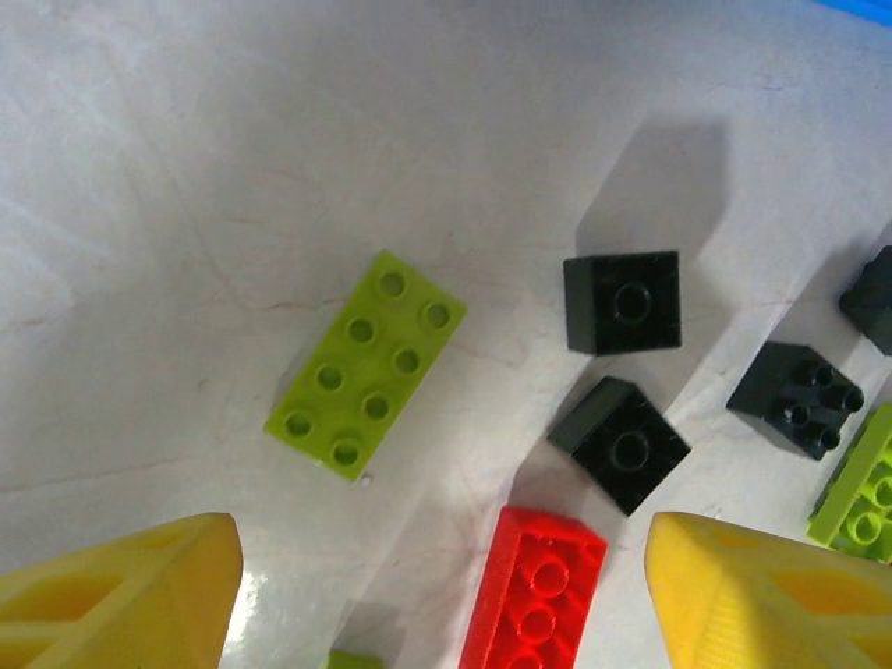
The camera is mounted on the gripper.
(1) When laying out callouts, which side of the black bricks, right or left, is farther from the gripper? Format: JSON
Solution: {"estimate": "right"}
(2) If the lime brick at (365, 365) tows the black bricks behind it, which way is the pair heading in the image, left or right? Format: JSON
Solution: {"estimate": "left"}
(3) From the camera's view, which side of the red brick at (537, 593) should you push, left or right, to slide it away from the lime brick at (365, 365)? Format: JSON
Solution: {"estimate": "left"}
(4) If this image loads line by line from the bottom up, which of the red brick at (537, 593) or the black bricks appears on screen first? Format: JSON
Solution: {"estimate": "the red brick"}
